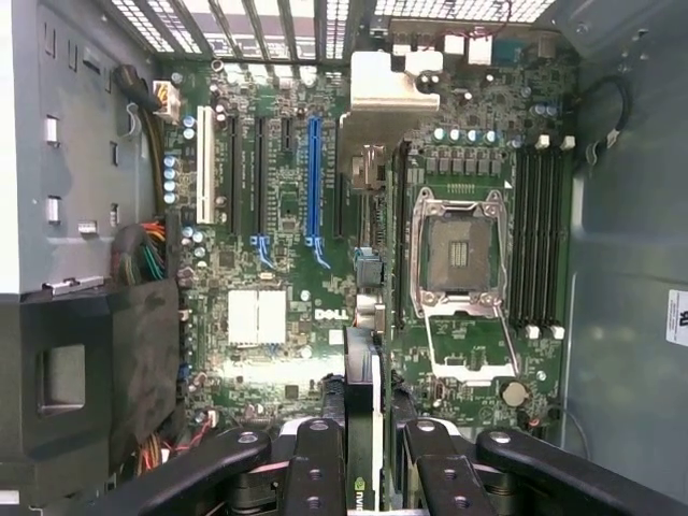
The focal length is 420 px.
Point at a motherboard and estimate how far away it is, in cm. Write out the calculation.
Location: (285, 242)
Endpoints: (181, 233), (566, 235)
Size in pixels = sqrt((566 - 181)^2 + (235 - 233)^2) = 385 px
Actual size: about 30.3 cm
Distance = focal length * actual size / size in pixels = 420 * 30.3 / 385 = 33.1 cm
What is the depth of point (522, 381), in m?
0.347
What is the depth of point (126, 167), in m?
0.280
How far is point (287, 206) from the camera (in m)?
0.329
